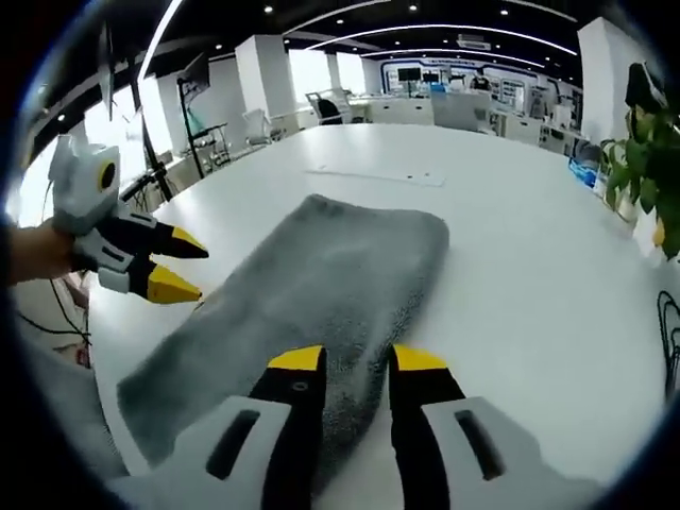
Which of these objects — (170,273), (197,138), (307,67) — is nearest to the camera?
(170,273)

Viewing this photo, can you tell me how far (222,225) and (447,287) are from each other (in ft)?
1.129

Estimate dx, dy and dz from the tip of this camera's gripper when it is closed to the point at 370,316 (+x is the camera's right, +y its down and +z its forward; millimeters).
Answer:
(2, -7, 30)

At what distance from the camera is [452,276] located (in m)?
0.197

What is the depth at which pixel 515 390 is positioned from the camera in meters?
0.104

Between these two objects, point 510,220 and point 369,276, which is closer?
point 369,276

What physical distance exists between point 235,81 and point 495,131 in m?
4.983

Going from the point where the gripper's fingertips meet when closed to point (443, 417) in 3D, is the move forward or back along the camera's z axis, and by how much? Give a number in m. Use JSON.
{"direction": "back", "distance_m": 0.078}

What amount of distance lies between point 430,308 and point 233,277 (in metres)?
0.192

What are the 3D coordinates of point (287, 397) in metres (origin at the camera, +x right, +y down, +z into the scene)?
(-0.022, 0.052, 0.063)

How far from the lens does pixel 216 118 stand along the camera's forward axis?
135.20 inches

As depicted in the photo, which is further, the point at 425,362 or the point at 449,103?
the point at 449,103

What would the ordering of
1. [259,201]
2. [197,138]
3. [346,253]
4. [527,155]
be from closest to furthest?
[346,253] → [259,201] → [527,155] → [197,138]

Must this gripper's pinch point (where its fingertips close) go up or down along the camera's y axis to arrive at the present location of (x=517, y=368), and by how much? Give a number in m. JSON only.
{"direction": "down", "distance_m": 0.034}

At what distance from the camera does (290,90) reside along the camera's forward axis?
3725 millimetres

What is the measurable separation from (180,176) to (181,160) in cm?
17.0

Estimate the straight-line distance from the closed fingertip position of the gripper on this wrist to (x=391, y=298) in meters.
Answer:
0.046

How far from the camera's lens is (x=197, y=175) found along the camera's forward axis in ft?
5.535

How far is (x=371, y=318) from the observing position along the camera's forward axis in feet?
0.512

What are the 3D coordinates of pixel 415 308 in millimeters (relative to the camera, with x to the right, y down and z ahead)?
(52, 48, 173)

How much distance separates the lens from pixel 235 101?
3605 mm

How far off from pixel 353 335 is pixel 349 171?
0.352m

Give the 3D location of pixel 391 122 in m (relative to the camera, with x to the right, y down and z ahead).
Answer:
(0.477, -1.496, 2.349)

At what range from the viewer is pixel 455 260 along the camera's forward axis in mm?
211

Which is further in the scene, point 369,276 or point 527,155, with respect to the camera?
point 527,155

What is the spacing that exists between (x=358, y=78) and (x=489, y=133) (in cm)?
550.9

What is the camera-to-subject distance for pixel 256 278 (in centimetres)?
20.5
